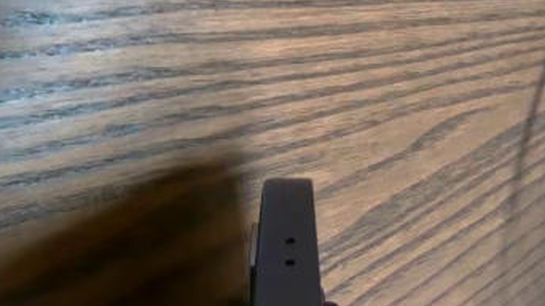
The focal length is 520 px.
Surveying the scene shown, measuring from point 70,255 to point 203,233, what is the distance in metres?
0.024

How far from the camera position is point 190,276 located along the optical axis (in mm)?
99

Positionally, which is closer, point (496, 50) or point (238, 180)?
point (238, 180)

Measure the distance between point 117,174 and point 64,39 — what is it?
23 mm

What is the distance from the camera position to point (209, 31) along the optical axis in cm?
8.8

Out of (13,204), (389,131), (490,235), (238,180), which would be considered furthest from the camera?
(490,235)

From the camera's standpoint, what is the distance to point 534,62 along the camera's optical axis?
153 millimetres

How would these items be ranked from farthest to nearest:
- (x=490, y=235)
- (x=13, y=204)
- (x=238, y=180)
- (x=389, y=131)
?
(x=490, y=235)
(x=389, y=131)
(x=238, y=180)
(x=13, y=204)

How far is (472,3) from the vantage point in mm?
127

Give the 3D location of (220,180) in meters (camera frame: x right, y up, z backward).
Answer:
(-0.010, -0.005, -0.097)

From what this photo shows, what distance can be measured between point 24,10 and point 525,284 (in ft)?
0.629

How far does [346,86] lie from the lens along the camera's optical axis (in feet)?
0.359

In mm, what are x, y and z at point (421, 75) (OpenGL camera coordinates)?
(36, 19, -123)

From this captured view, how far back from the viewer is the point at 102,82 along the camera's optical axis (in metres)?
0.080

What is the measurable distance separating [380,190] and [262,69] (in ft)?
0.157

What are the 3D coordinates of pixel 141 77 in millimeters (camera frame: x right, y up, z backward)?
(-21, 12, -83)

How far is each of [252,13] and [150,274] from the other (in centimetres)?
5.0

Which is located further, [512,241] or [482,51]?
[512,241]

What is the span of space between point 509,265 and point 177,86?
0.478ft

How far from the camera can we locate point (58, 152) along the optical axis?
79 mm

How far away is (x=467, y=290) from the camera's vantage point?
0.548 ft

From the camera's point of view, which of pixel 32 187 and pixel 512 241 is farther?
pixel 512 241

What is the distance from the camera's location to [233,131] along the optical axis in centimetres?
9.6
